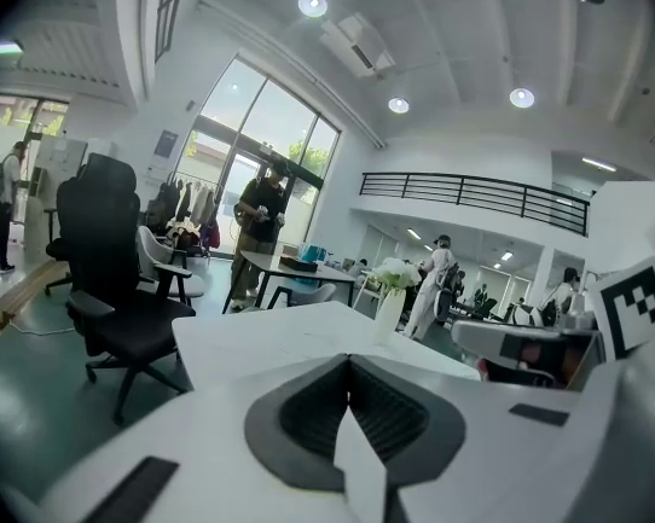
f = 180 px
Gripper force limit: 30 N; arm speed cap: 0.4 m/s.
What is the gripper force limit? The gripper force limit is 30 N.
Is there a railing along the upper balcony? Yes, a black one
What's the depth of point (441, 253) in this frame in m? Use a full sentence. Seen from the camera, point (441, 253) lies at a depth of 2.10 meters.
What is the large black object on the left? It is a black office chair with armrests and wheels.
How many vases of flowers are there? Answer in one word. One
